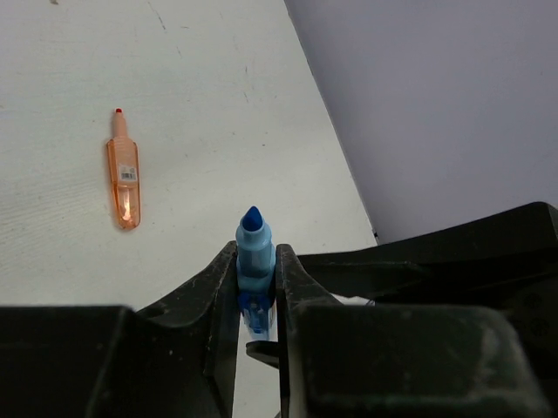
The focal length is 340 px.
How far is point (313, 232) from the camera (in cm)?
51.0
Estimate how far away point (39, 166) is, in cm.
27.6
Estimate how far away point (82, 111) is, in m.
0.309
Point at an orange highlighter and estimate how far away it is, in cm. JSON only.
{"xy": [120, 147], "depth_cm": 31.5}
